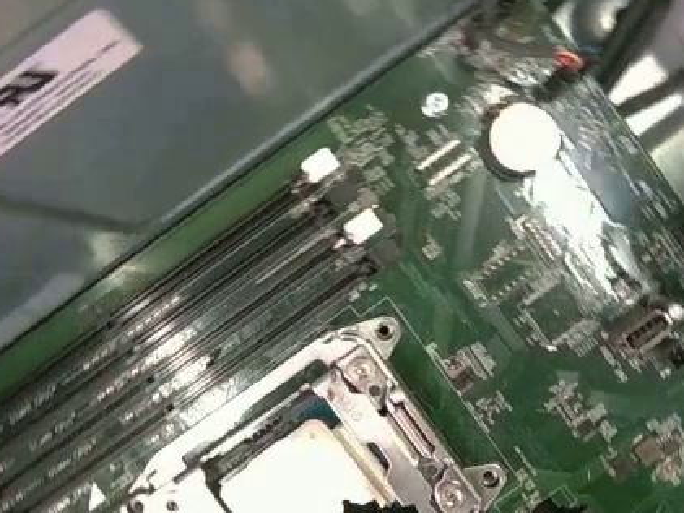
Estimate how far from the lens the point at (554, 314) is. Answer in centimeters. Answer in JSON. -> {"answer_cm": 19.6}
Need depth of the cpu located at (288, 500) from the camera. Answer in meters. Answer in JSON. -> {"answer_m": 0.187}
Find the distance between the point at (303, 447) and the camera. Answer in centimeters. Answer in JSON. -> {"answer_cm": 18.7}
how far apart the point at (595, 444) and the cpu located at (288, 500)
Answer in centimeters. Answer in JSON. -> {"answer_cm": 9.6}
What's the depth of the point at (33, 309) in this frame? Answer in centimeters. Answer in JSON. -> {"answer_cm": 19.2}
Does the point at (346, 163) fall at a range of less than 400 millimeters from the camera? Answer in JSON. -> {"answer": true}
